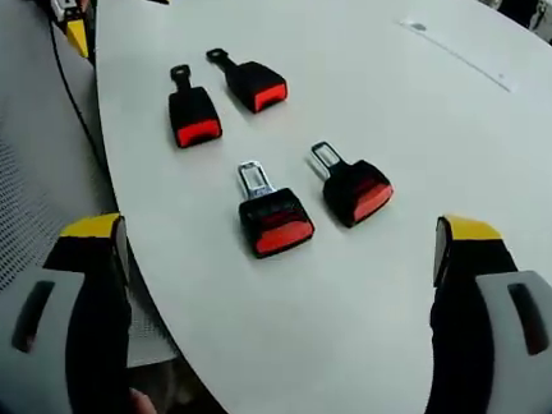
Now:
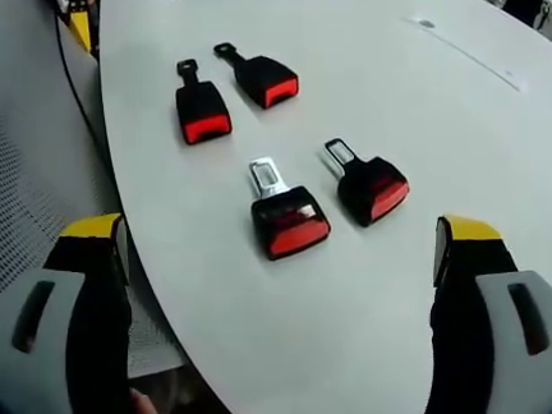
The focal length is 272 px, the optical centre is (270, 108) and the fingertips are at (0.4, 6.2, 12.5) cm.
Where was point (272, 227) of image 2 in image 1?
[259, 227]
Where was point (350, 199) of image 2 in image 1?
[335, 201]
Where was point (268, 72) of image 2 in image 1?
[258, 77]
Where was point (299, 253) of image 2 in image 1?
[285, 252]
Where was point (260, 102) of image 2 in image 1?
[250, 107]
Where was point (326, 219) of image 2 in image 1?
[310, 219]
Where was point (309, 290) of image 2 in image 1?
[297, 289]
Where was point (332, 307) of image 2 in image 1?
[318, 305]
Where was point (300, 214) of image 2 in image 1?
[286, 214]
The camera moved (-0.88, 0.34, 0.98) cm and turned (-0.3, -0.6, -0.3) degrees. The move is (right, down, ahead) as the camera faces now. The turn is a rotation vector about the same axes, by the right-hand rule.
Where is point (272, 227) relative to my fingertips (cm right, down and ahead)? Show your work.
Same point in image 1: (259, 227)
Lens distortion: too large to triangulate
Depth by eye ≈ 18.3 cm
Right of the camera ≈ 0.1 cm
Down from the camera ≈ 8.6 cm
Offset = (right, down, depth) − fingertips = (0.1, 8.6, 18.3) − (0.4, 6.2, 12.5) = (-0.3, 2.4, 5.8) cm
If I closed now, would that point be between the fingertips? no
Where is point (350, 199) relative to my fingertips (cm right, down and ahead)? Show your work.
Same point in image 1: (335, 201)
Lens distortion: too large to triangulate
Depth by eye ≈ 20.9 cm
Right of the camera ≈ 6.6 cm
Down from the camera ≈ 7.6 cm
Offset = (right, down, depth) − fingertips = (6.6, 7.6, 20.9) − (0.4, 6.2, 12.5) = (6.2, 1.4, 8.4) cm
If I closed now, would that point be between the fingertips? no
